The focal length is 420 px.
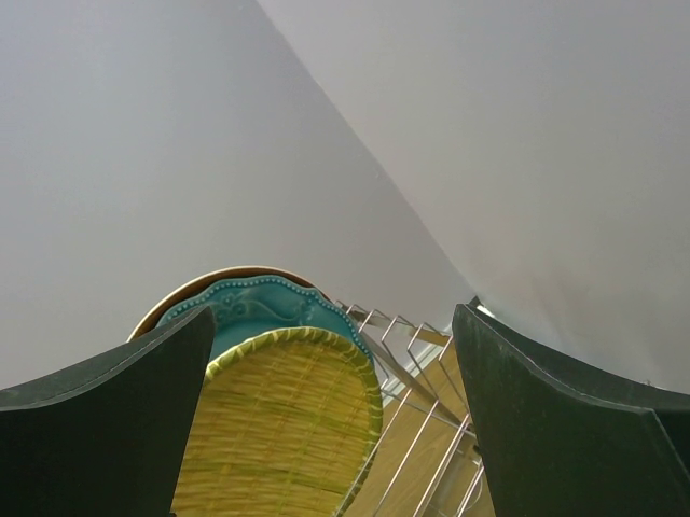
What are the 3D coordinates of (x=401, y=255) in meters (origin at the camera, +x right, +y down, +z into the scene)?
(0.094, -0.009, 0.742)

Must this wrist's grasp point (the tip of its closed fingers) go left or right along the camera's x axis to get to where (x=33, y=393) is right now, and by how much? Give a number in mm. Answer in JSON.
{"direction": "left", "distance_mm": 51}

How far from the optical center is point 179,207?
0.580 metres

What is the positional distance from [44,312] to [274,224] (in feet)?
1.079

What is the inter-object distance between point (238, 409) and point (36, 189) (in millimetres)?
436

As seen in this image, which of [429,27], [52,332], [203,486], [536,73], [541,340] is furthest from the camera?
[541,340]

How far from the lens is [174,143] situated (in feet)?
1.807

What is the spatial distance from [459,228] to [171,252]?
41.6 centimetres

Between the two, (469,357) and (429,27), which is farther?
(429,27)

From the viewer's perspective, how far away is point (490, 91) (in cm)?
34.2

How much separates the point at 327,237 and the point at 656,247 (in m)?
0.445

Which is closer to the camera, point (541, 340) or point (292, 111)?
point (292, 111)

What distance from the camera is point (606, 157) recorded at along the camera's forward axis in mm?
305

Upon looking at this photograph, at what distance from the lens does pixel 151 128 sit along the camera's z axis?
1.754 ft

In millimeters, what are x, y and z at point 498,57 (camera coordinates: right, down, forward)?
(110, -149, 307)

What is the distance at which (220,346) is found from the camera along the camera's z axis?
0.331 m

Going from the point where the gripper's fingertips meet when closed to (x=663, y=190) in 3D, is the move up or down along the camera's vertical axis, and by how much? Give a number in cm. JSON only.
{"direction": "up", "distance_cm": 6.8}

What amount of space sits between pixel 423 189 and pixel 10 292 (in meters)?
0.565

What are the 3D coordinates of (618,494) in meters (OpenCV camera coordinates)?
(0.041, 0.035, 0.063)

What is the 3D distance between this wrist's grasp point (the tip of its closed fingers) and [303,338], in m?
0.141

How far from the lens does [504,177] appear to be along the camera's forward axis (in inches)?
16.81

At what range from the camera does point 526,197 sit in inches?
16.68

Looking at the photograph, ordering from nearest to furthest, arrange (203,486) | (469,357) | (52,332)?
(469,357) → (203,486) → (52,332)

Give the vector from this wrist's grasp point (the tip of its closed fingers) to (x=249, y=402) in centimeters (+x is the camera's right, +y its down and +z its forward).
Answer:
(-5.6, 7.0, 11.9)

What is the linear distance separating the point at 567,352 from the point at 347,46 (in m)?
0.550

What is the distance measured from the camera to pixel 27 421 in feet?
0.211

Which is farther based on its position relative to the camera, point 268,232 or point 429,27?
point 268,232
